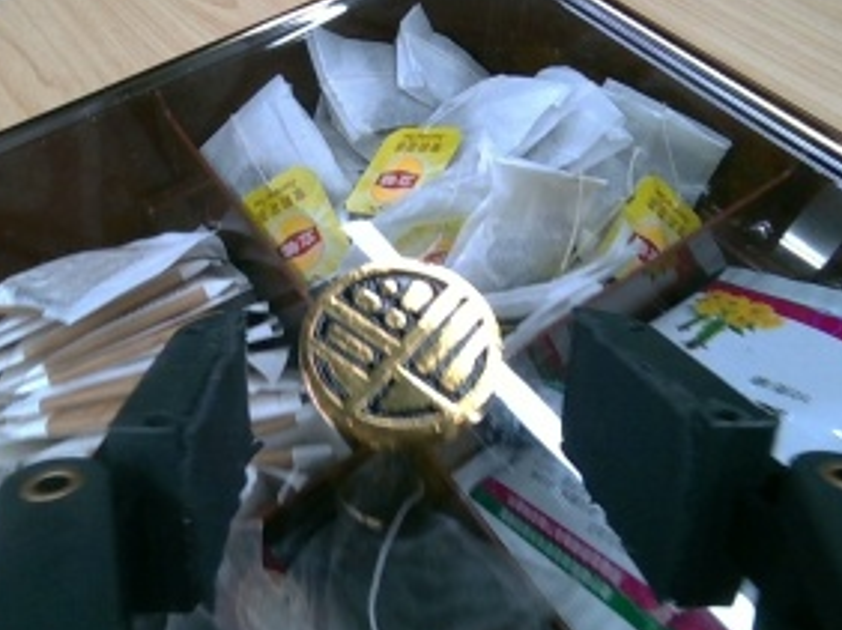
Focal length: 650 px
Sorting the white packet seen at <512, 246> and the white sachet seen at <267, 141> by pixel row counted from the top, smallest first, which ends up first in the list: the white packet seen at <512, 246> or the white sachet seen at <267, 141>?
1. the white packet 2. the white sachet
2
If a scanner swept across the photo starting from its right edge, which would it reach first, the white sachet seen at <267, 141> or the white packet seen at <512, 246>?
1. the white packet 2. the white sachet
1
To decrease the gap between the white sachet seen at <267, 141> and the white packet seen at <512, 246> by moving only the white sachet seen at <267, 141>, do I sweep it right or left in the image?
1. left 2. right
2
